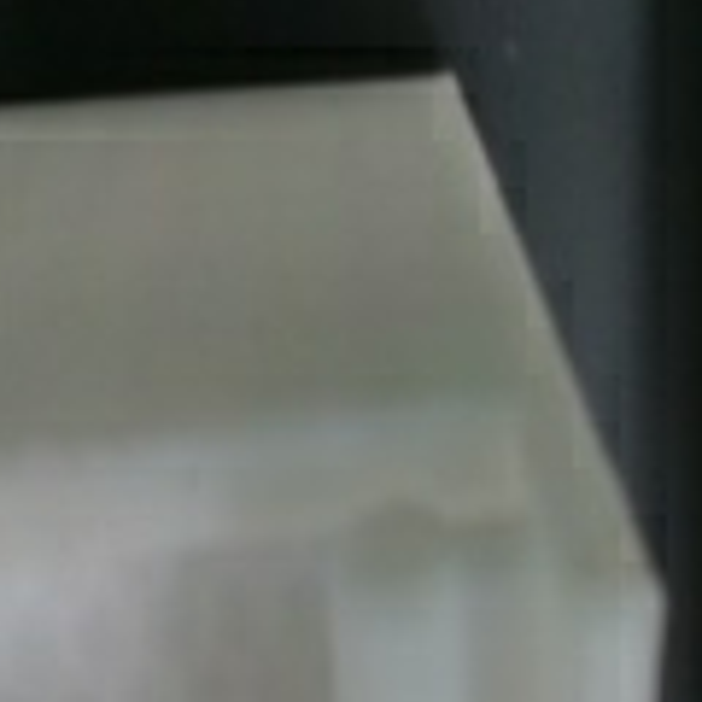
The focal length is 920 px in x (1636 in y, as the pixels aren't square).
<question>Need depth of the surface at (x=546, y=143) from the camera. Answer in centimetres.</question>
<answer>Somewhere near 9.5 centimeters.</answer>
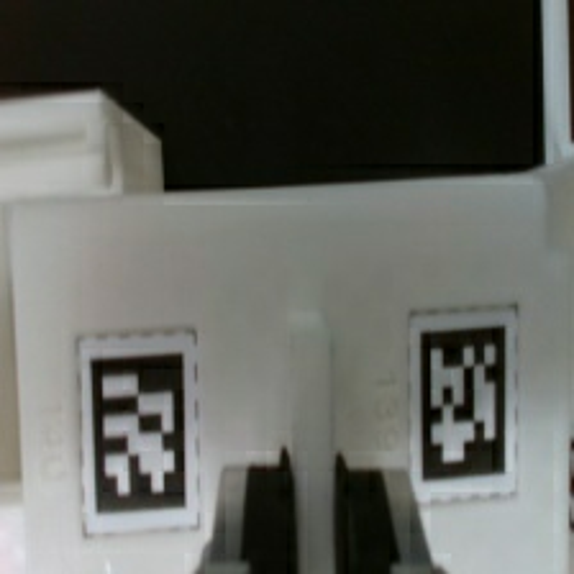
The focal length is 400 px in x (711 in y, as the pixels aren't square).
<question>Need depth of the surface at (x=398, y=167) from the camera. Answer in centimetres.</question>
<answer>Somewhere near 17.1 centimeters.</answer>
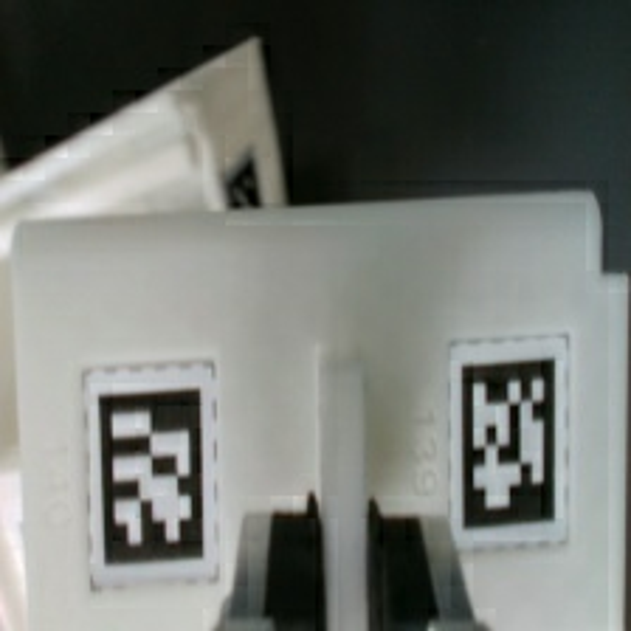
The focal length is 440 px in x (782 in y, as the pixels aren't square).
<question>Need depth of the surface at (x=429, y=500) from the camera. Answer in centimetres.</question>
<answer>Somewhere near 11.6 centimeters.</answer>
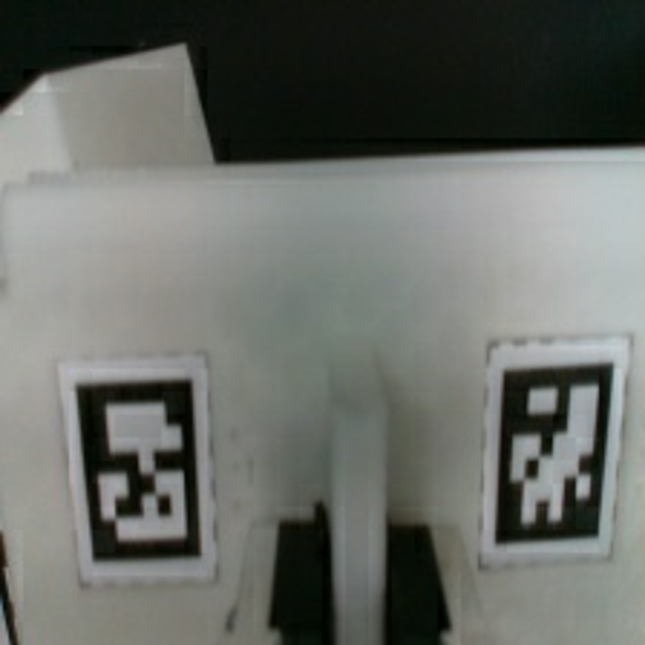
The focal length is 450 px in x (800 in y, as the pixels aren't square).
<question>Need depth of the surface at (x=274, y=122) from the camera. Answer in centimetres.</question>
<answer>Somewhere near 14.8 centimeters.</answer>
